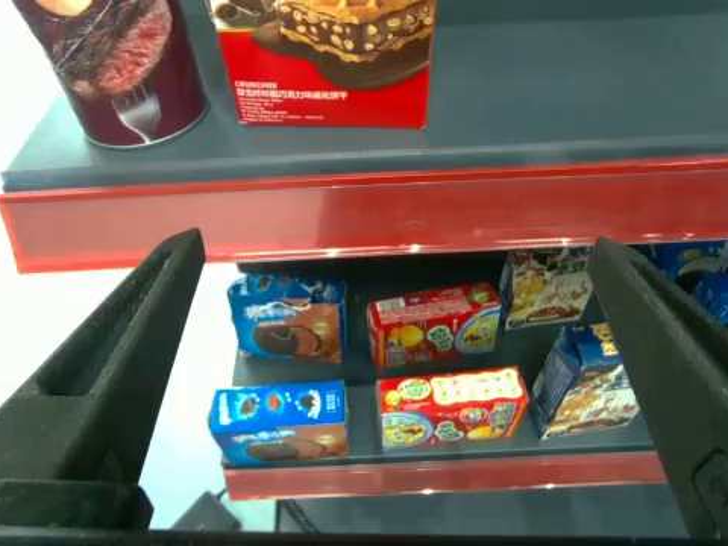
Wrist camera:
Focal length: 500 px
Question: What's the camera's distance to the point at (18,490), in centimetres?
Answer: Approximately 6.3 cm

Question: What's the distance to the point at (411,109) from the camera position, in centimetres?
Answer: Approximately 24.4 cm

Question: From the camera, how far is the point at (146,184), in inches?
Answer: Approximately 9.3 in

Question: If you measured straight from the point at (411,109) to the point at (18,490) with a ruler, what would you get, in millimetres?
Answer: Approximately 221 mm

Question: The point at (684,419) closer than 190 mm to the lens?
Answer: Yes

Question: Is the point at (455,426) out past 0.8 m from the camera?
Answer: No

